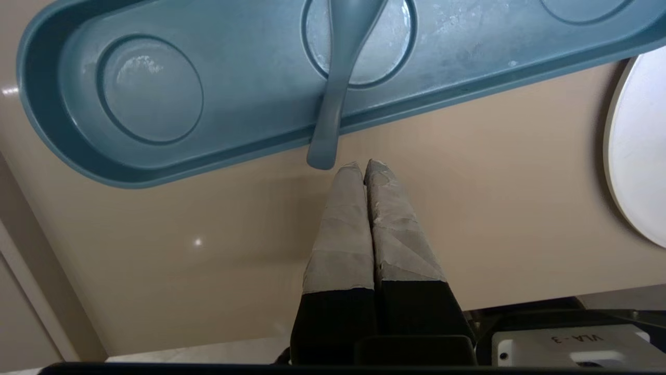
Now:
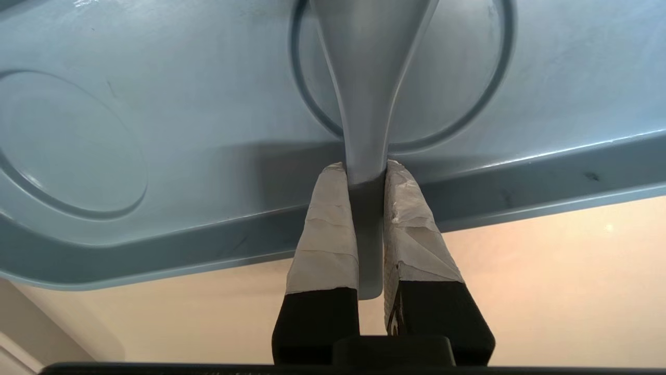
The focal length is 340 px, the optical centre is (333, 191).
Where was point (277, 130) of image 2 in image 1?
[289, 73]
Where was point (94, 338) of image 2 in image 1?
[106, 300]
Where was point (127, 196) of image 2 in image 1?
[185, 125]
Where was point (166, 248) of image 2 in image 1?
[207, 161]
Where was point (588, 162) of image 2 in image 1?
[464, 86]
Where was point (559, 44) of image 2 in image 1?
[436, 22]
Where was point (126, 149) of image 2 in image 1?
[192, 89]
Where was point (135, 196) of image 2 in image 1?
[190, 125]
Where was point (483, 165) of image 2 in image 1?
[409, 96]
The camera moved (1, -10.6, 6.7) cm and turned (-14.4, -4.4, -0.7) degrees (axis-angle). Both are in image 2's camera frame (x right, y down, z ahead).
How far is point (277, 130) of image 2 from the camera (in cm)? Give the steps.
Same point in image 1: (289, 73)
Lens distortion: small
With the camera's turn undone = (289, 73) rotated by (14.4, 4.4, 0.7) degrees = (314, -33)
Disparity in y = -33 - 130 = -163 px
Pixels from centre = -33 - 191 = -224 px
Depth = (focal length · move down - pixels from centre · move ahead) / disparity = (340 · (-10.6) - (-224) · 6.7) / (-163) = (-3604 - (-1500.8)) / (-163) = -2103.2 / (-163) = 12.9 cm
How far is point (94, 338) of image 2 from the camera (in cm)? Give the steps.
Same point in image 1: (106, 300)
Lens distortion: small
With the camera's turn undone = (106, 300) rotated by (14.4, 4.4, 0.7) degrees = (150, 206)
Disparity in y = 206 - 338 = -132 px
Pixels from centre = 206 - 191 = 15 px
Depth = (focal length · move down - pixels from centre · move ahead) / disparity = (340 · (-10.6) - 15 · 6.7) / (-132) = (-3604 - 100.5) / (-132) = -3704.5 / (-132) = 28.1 cm
